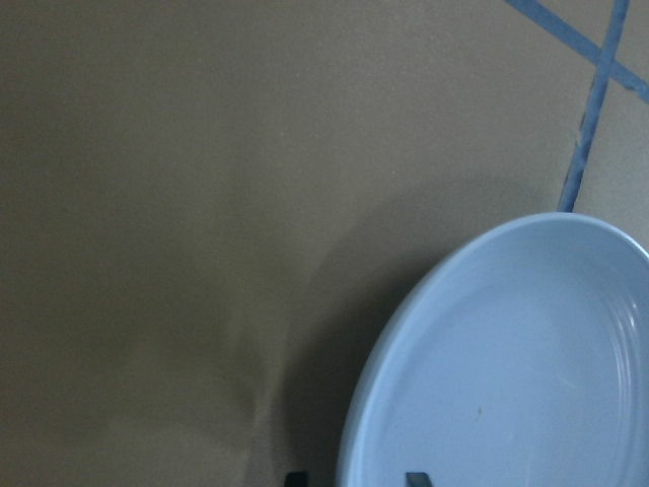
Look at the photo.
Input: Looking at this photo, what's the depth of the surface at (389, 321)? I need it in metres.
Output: The camera is 0.189 m from the surface at (389, 321).
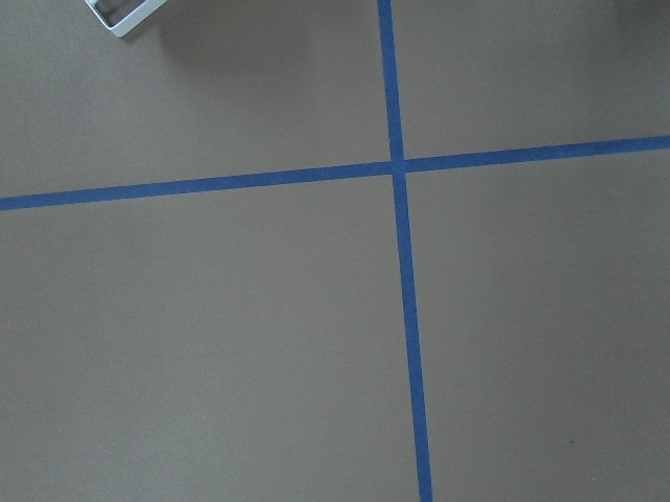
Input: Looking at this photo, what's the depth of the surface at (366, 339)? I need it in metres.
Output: The camera is 0.370 m from the surface at (366, 339).
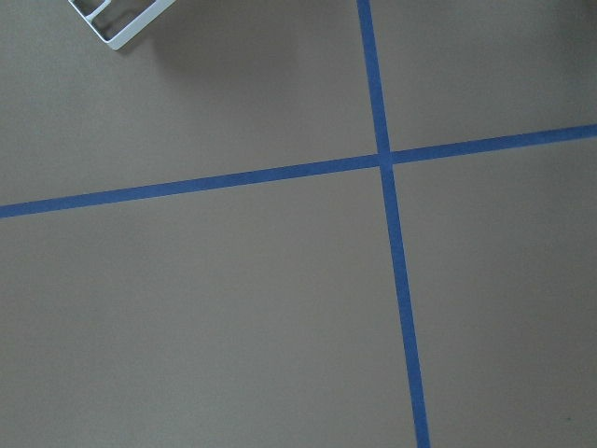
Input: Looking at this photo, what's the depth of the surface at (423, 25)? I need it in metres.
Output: The camera is 0.341 m from the surface at (423, 25).
